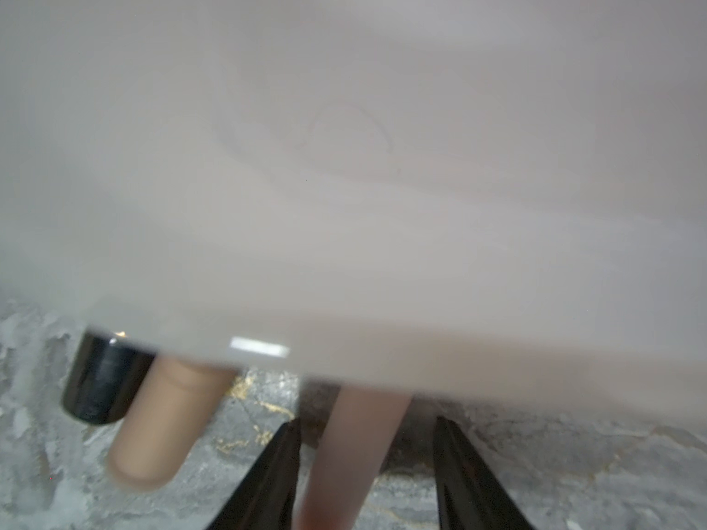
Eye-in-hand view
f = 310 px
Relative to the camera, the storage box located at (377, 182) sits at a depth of 8.6 centimeters.
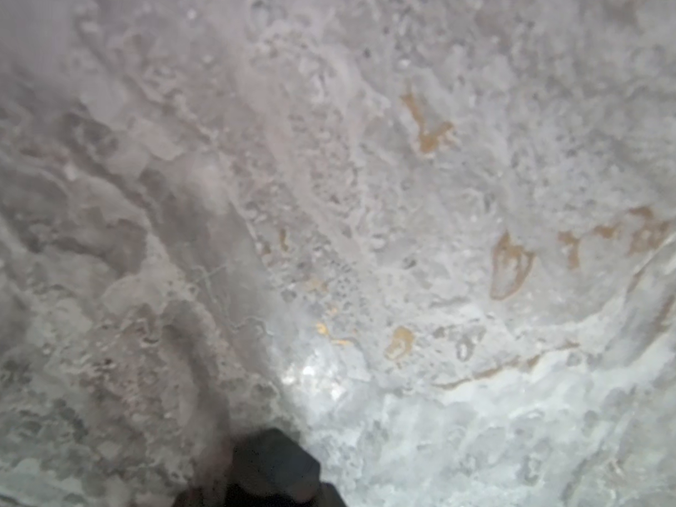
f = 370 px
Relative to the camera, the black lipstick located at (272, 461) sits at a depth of 7.8 centimeters.
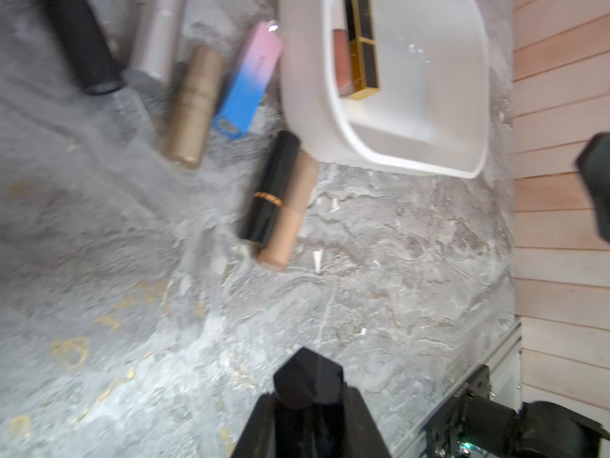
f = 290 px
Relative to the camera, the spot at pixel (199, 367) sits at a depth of 18.1 centimeters.
